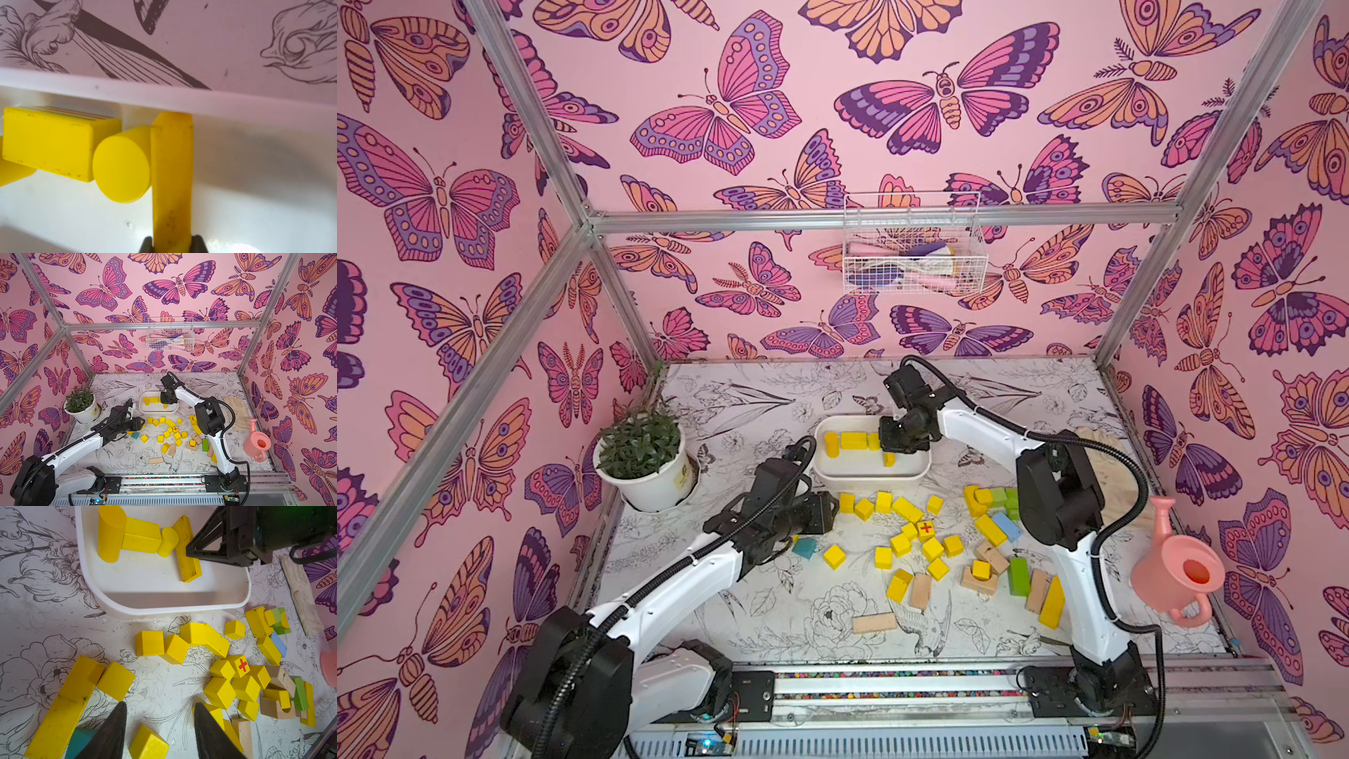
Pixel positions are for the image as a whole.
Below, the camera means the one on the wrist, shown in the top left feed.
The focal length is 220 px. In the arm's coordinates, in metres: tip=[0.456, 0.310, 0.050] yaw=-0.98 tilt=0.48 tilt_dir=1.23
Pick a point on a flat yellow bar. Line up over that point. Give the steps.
Flat yellow bar: at (171, 176)
Where the gripper would land: (172, 250)
Gap right in the image ~ 0.002 m
Gap up in the image ~ 0.034 m
Image right, in the arm's axes = (cos(yaw), sin(yaw)) = (cos(-0.98), sin(-0.98)) = (0.557, -0.830)
Image up, in the arm's axes = (-sin(yaw), cos(yaw)) = (0.830, 0.557)
Move = gap right * image right + gap up * image up = 0.002 * (0.557, -0.830) + 0.034 * (0.830, 0.557) = (0.029, 0.017) m
Goal = tip + move = (0.456, 0.310) + (0.029, 0.017) = (0.485, 0.327) m
Distance to move = sqrt(0.029**2 + 0.017**2) = 0.034 m
Lined up already (within 0.02 m)? 0.034 >= 0.02, so no
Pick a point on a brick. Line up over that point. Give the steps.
Brick: at (53, 141)
Where the gripper would land: (172, 250)
Gap right in the image ~ -0.063 m
Gap up in the image ~ 0.040 m
Image right, in the arm's axes = (cos(yaw), sin(yaw)) = (cos(-0.98), sin(-0.98)) = (0.557, -0.830)
Image up, in the arm's axes = (-sin(yaw), cos(yaw)) = (0.830, 0.557)
Move = gap right * image right + gap up * image up = -0.063 * (0.557, -0.830) + 0.040 * (0.830, 0.557) = (-0.002, 0.075) m
Goal = tip + move = (0.456, 0.310) + (-0.002, 0.075) = (0.454, 0.385) m
Distance to move = sqrt((-0.002)**2 + 0.075**2) = 0.075 m
Lined up already (within 0.02 m)? 0.075 >= 0.02, so no
